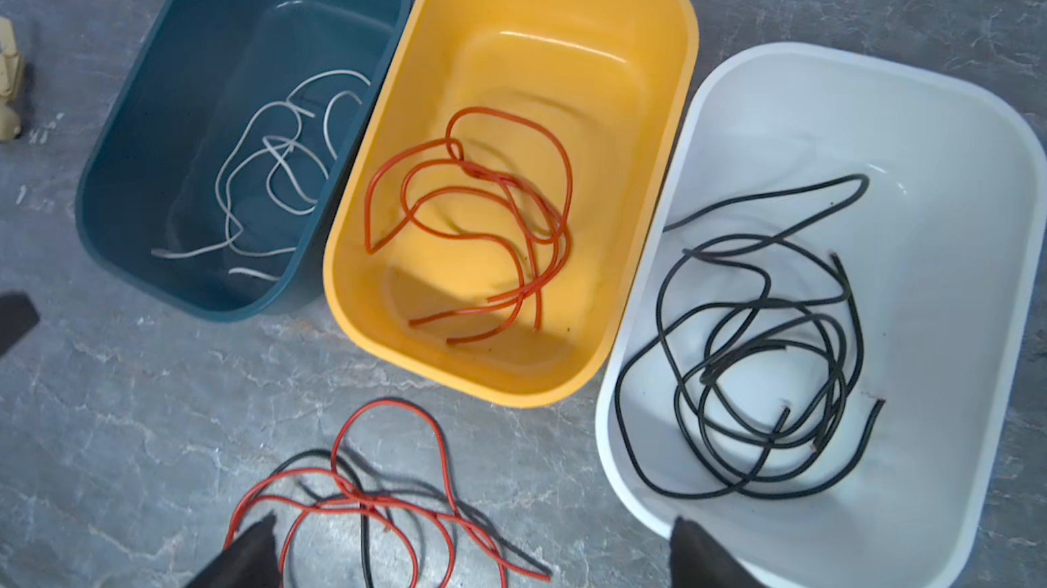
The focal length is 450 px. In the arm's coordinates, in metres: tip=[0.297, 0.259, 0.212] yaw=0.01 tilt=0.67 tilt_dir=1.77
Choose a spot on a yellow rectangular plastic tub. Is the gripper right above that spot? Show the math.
Yellow rectangular plastic tub: at (609, 109)
Spot straight below the gripper: (515, 434)
Gap right in the image ≈ 0.069 m
Gap up in the image ≈ 0.200 m
Image right, in the arm's axes = (cos(yaw), sin(yaw)) = (cos(0.01), sin(0.01)) = (1.000, 0.010)
Image up, in the arm's axes = (-sin(yaw), cos(yaw)) = (-0.010, 1.000)
Move = gap right × image right + gap up × image up = 0.069 × (1.000, 0.010) + 0.200 × (-0.010, 1.000) = (0.067, 0.201) m
New position = tip + move = (0.297, 0.259) + (0.067, 0.201) = (0.364, 0.460) m
Length of the move = √(0.067² + 0.201²) = 0.212 m
Lined up (within 0.02 m)? 0.212 ≥ 0.02, so no
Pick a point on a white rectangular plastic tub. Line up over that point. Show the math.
White rectangular plastic tub: at (972, 251)
Spot straight below the gripper: (515, 434)
Gap right in the image ≈ 0.238 m
Gap up in the image ≈ 0.091 m
Image right, in the arm's axes = (cos(yaw), sin(yaw)) = (cos(0.01), sin(0.01)) = (1.000, 0.010)
Image up, in the arm's axes = (-sin(yaw), cos(yaw)) = (-0.010, 1.000)
Move = gap right × image right + gap up × image up = 0.238 × (1.000, 0.010) + 0.091 × (-0.010, 1.000) = (0.237, 0.093) m
New position = tip + move = (0.297, 0.259) + (0.237, 0.093) = (0.534, 0.352) m
Length of the move = √(0.237² + 0.093²) = 0.255 m
Lined up already (within 0.02 m)? 0.255 ≥ 0.02, so no
